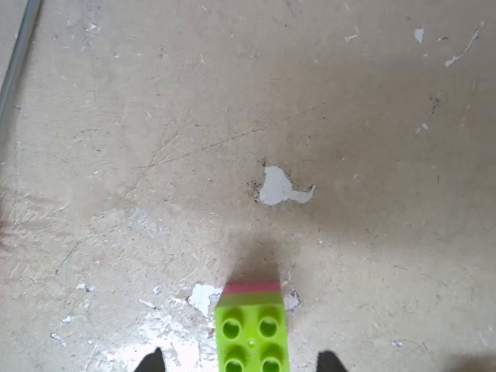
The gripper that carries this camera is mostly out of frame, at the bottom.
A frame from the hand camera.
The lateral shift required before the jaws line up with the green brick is 0.006 metres to the right.
